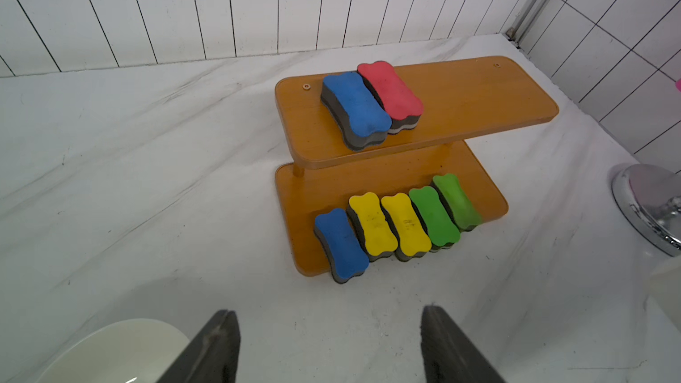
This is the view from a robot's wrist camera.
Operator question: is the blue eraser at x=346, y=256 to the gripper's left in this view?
No.

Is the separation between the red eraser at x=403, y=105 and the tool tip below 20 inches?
Yes.

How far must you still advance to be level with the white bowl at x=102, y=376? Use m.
0.074 meters ahead.

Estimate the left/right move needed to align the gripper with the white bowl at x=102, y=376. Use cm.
My estimate is 17.4 centimeters left.

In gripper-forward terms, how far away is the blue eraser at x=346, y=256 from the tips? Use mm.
That'd be 166 millimeters.

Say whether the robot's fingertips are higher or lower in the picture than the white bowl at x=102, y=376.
In the picture, the robot's fingertips appear higher than the white bowl at x=102, y=376.

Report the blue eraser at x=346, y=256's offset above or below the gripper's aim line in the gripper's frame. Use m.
Move 0.142 meters down.

